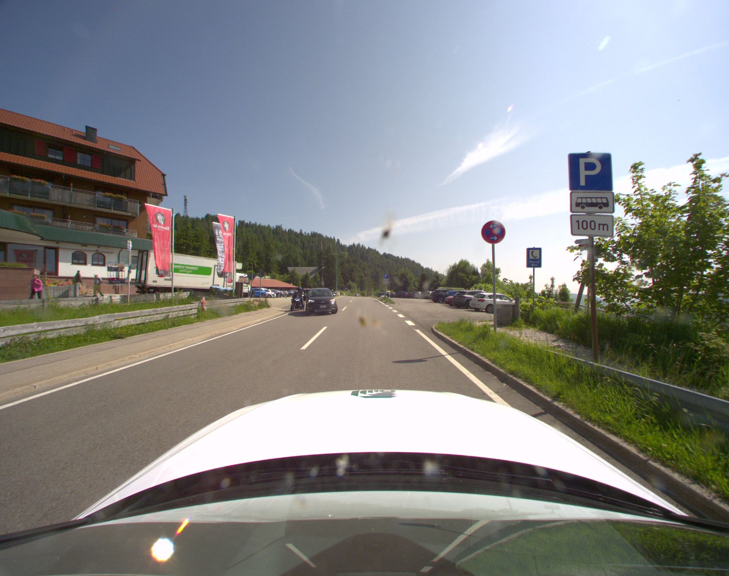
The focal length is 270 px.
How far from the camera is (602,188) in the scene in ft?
13.3

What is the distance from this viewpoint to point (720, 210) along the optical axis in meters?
5.85

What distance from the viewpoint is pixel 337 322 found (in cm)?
1240

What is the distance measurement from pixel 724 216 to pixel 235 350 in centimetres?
1198

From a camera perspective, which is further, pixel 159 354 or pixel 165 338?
pixel 165 338

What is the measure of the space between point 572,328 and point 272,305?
70.1 feet

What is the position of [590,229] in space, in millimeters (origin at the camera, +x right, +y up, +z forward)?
(3205, 808, 3961)

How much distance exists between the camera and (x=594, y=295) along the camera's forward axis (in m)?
7.98

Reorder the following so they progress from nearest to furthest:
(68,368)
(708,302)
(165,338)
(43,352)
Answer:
1. (68,368)
2. (708,302)
3. (43,352)
4. (165,338)

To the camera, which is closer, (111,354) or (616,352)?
(616,352)

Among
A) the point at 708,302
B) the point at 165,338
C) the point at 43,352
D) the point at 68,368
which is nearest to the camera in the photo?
the point at 68,368

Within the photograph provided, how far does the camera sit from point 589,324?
745cm

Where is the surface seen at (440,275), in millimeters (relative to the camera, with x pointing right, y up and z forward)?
(20003, 3125, 77285)

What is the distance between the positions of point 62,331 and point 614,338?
1387 cm

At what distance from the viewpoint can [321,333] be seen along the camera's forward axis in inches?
369

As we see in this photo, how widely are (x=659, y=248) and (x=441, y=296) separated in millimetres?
25968

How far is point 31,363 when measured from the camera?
5.60 metres

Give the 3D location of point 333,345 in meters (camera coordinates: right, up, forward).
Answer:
(-0.97, -1.56, 7.29)

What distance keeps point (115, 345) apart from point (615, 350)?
12.3 meters

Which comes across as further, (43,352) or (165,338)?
(165,338)

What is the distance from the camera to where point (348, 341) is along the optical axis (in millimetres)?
7759

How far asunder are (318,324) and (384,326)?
115 inches

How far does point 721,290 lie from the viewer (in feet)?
19.5
